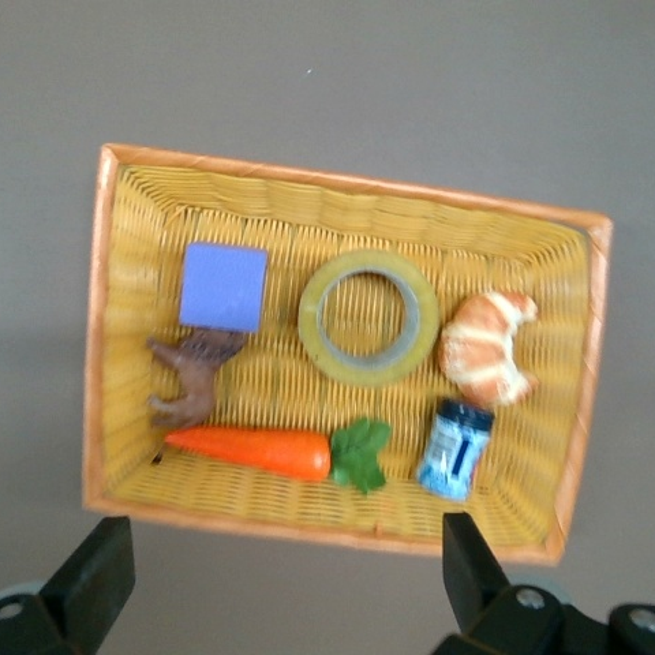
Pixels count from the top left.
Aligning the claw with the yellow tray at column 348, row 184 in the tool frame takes 0.031m right and 0.138m up.
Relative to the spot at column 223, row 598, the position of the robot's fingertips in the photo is higher.
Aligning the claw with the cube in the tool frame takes 0.061m left and 0.064m up.
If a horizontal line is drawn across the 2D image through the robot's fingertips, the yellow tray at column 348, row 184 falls above it.
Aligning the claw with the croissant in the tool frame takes 0.147m right and 0.016m up.
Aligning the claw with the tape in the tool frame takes 0.052m right and 0.035m up.
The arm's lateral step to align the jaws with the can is 0.121m right.
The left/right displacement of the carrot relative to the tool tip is 0.048m left.
